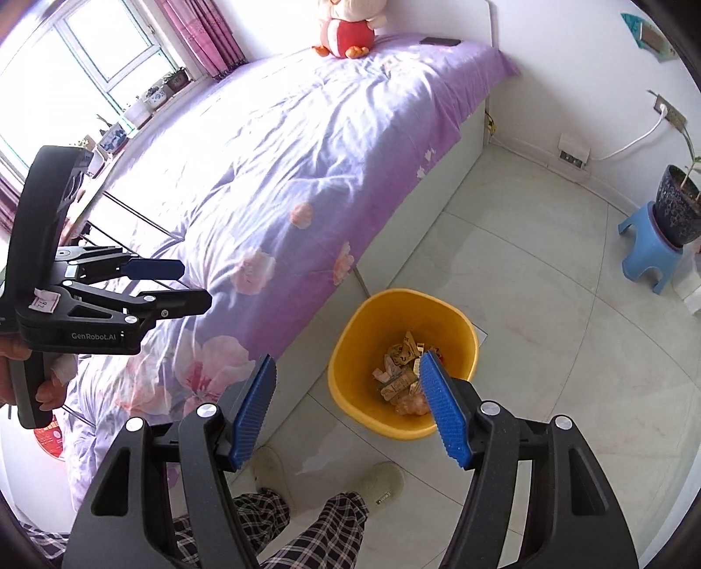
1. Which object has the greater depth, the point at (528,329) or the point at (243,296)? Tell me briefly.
Probably the point at (528,329).
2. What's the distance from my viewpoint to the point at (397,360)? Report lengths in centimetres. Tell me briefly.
Roughly 57.2 cm.
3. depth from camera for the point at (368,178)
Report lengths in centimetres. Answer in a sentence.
The camera is 43.9 cm from the point at (368,178).
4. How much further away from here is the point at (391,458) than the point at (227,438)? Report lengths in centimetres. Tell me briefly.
56.0 cm behind.
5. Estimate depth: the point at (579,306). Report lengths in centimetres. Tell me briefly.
About 63.6 cm from the camera.
